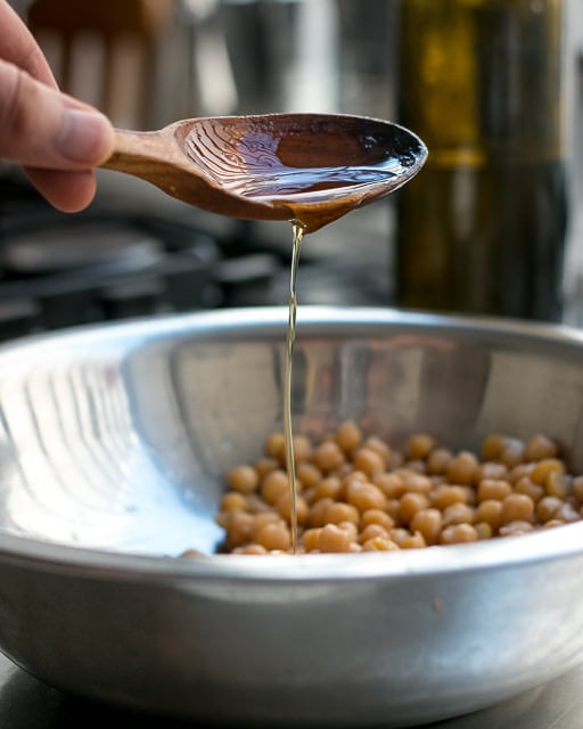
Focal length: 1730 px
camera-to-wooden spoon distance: 52.4 cm.
